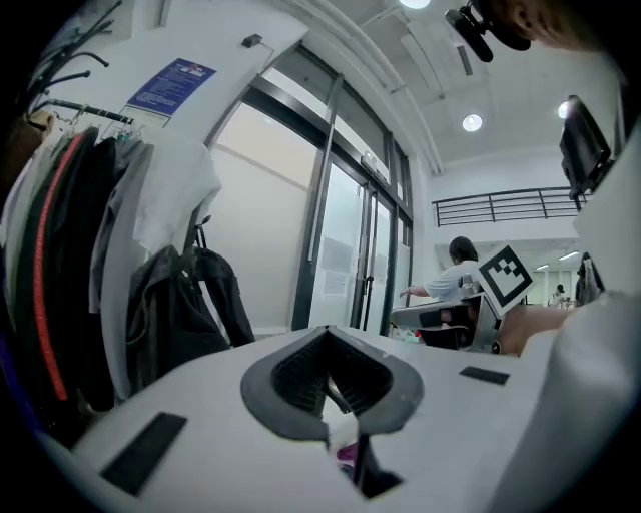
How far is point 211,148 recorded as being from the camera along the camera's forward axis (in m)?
0.758

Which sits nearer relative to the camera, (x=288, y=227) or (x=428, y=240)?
(x=288, y=227)

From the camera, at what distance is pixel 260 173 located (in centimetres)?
101.4

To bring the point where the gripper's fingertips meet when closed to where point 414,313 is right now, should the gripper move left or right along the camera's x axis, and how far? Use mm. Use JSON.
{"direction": "right", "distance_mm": 111}

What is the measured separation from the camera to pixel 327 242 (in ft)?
4.586

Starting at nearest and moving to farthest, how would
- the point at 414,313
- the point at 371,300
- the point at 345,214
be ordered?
1. the point at 414,313
2. the point at 345,214
3. the point at 371,300

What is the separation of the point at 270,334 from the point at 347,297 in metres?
0.861

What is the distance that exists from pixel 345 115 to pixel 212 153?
1943 mm

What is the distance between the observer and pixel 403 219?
9.373 feet

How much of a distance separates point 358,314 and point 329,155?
177.6 cm

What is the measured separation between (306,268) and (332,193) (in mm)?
796

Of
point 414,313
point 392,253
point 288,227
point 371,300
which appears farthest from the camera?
point 392,253

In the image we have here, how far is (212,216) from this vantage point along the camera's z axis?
2.668ft

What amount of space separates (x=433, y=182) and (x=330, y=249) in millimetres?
4520

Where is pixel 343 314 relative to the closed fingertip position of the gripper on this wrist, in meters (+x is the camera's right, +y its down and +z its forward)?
(0.207, 0.596, 1.430)

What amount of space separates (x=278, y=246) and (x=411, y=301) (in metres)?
2.908

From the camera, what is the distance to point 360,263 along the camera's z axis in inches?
67.11

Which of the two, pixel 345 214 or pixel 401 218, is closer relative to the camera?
pixel 345 214

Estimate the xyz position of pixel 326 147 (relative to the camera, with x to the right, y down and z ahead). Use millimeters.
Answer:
(31, -1052, 1322)

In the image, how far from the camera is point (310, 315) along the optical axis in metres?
1.261

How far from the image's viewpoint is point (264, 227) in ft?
3.415

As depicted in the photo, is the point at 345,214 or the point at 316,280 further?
the point at 345,214

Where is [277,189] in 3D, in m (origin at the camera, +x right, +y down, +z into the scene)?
(-0.354, -0.502, 1.111)

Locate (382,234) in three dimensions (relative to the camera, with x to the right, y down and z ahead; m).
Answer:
(0.871, -0.274, 2.129)

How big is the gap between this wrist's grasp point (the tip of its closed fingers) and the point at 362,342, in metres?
0.035

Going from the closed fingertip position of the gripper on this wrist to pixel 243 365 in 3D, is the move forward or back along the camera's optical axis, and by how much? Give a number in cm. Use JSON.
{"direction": "back", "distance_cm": 5.5}

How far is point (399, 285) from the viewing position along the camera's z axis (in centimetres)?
253.9
